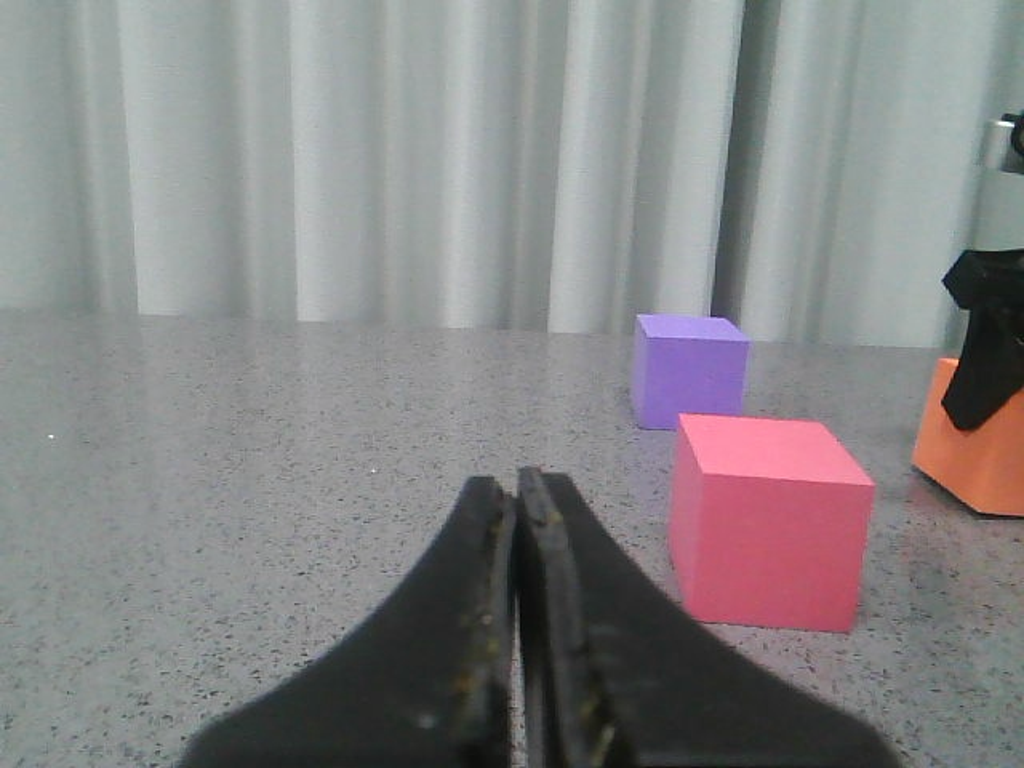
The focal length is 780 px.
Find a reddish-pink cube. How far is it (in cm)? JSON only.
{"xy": [768, 522], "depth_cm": 28.5}
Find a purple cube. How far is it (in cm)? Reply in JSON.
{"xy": [688, 368], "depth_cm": 47.8}
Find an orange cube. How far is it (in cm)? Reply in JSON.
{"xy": [975, 456], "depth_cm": 39.2}
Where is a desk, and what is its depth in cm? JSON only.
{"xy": [242, 482], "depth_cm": 39.9}
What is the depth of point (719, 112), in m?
0.670
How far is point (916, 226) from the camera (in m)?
0.696
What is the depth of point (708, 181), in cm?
68.7
